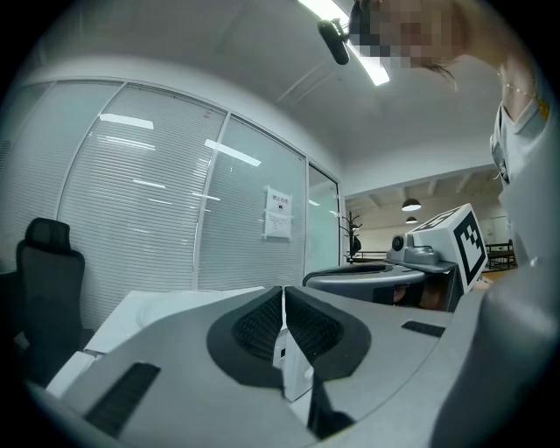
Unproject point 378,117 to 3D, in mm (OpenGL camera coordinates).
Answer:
(1801, 1954, -1712)

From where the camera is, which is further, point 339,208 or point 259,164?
point 339,208

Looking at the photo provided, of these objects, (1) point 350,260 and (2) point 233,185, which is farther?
(1) point 350,260

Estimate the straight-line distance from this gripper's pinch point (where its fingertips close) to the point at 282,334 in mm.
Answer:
195

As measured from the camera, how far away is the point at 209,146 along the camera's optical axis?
0.88 meters

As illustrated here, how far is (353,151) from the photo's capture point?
7.357 feet

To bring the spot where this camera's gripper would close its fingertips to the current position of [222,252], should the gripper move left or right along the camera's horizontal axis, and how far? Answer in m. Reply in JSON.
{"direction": "left", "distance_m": 0.425}

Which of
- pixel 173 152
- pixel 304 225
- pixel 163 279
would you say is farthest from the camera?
pixel 304 225

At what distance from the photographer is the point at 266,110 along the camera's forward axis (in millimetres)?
1291

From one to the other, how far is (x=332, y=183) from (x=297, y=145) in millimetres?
944

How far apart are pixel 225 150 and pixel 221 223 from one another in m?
0.61

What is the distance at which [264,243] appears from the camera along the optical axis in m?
1.12

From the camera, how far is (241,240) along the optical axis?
0.99m

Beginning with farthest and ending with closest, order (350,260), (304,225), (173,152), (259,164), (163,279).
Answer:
(350,260) → (304,225) → (259,164) → (173,152) → (163,279)

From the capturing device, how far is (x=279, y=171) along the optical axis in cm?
131.9

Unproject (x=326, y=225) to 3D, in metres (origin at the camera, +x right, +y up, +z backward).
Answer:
(0.654, -0.033, -1.827)

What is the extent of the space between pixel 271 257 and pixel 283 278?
0.25 m

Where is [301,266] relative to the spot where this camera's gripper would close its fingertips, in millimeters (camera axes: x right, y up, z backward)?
(212, -417, -1265)

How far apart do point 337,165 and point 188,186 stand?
7.744ft

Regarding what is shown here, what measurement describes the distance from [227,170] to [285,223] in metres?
0.71

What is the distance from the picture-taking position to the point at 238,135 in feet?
3.43

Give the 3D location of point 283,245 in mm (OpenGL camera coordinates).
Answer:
(28, -216, -1253)

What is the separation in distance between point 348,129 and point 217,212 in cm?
288.1

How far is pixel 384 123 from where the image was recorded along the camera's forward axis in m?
1.76

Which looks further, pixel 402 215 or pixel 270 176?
pixel 402 215

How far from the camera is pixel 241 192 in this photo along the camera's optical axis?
1027 millimetres

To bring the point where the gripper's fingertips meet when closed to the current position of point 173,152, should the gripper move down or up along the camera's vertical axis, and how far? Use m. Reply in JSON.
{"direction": "up", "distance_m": 0.545}
